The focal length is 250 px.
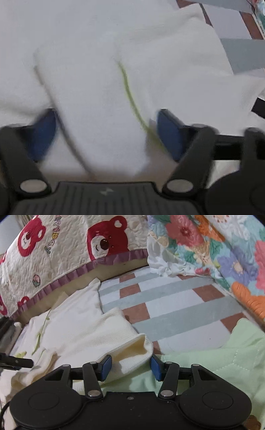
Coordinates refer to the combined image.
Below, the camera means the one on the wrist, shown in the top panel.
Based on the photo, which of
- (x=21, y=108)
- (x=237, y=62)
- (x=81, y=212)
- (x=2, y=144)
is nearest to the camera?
(x=81, y=212)

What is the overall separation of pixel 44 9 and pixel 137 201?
208 mm

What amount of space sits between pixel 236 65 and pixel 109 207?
38.2cm

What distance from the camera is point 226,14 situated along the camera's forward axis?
436 millimetres

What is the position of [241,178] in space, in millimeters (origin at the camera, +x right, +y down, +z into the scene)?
(34, 23, 70)

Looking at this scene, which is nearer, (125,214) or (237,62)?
(125,214)

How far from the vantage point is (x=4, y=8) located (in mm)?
188

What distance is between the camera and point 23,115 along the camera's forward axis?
0.557 feet

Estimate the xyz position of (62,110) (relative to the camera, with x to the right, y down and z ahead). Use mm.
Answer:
(-52, 3, 183)

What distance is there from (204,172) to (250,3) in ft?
1.955

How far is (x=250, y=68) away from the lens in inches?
16.42

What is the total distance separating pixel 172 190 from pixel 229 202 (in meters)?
0.017

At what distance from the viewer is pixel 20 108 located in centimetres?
17.0

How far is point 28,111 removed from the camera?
0.566 feet

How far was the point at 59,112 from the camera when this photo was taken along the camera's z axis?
182mm

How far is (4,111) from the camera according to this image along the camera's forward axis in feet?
0.532

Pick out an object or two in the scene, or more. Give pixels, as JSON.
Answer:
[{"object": "folded white strip", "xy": [96, 103]}]

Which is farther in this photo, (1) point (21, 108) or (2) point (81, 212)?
(1) point (21, 108)
